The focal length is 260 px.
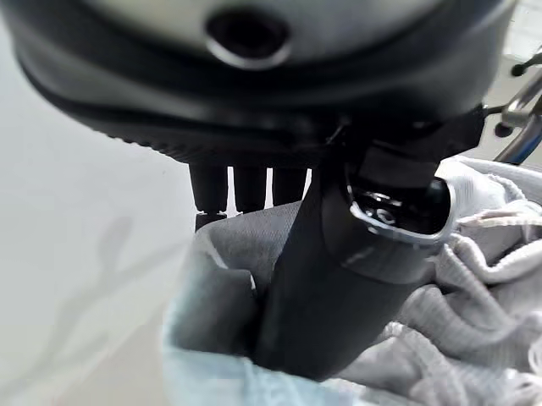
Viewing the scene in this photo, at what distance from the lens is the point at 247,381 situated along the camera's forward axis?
100 millimetres

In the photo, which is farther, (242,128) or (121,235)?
(121,235)

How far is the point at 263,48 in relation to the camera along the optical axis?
0.05 m

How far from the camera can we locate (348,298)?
8.3 cm

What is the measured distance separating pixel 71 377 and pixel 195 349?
0.41 m

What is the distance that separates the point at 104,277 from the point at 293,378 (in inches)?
12.92

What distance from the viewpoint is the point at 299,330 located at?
92mm

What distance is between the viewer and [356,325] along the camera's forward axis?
0.286 feet

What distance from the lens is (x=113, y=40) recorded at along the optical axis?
45 millimetres

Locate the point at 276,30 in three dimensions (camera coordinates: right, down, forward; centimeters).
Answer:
(-0.1, -3.2, 4.4)

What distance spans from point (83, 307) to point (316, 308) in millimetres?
368

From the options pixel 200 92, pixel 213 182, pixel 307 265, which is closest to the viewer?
pixel 200 92

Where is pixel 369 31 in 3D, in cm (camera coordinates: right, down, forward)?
(1.6, -3.4, 4.7)

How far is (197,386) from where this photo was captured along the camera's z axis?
0.321ft

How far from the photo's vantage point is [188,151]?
3.01 inches

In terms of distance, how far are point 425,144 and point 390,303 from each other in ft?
0.17

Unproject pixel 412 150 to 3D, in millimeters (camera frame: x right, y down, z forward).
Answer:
(34, -16, 68)

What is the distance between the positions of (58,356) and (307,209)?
1.418ft

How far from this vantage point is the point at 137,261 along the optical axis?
0.36 meters

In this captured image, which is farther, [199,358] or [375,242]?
[199,358]

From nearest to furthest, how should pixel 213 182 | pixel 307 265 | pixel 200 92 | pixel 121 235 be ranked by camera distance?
pixel 200 92 → pixel 307 265 → pixel 213 182 → pixel 121 235

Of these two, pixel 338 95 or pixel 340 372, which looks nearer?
pixel 338 95

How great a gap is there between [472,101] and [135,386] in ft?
1.84
